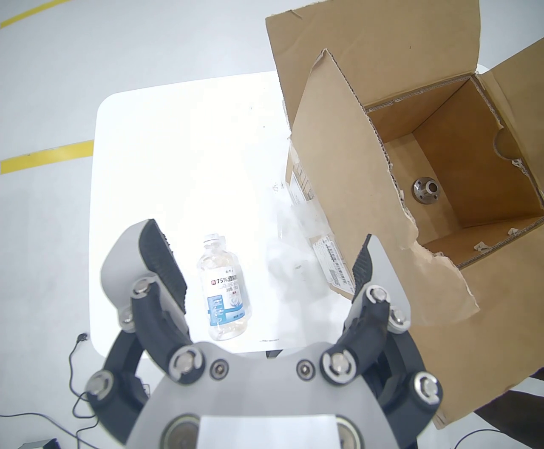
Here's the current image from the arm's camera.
Q: Now find how far the table located at <169, 149> is from the spot at pixel <56, 203>. Answer in mm. No need to be exact. Just the number.
A: 1181
Q: What is the depth value of the bottle located at <223, 293> in mm? No need to be exact. Just the number.
A: 335
Q: For this image, determine the depth of the small metal flange located at <426, 191>. Answer in mm. No need to be exact. Just the number.
A: 399
Q: The spot at pixel <227, 284> or the table located at <169, 149>, which one's closer?
A: spot at pixel <227, 284>
Q: Now determine: the spot at pixel <56, 203> or the spot at pixel <234, 173>, which is farther from the camera?
A: spot at pixel <56, 203>
Q: What's the distance to the spot at pixel <324, 182> from the camera position in mm? No need to be exact. Just the number.
A: 216
Q: Am I right that the spot at pixel <359, 134> is closer to the camera than the spot at pixel <212, 284>, or not? Write 1 for yes and 0 for no.
A: 1
Q: What's the depth to the spot at pixel <476, 142> in mm? No need to be exact. Just the number.
A: 314
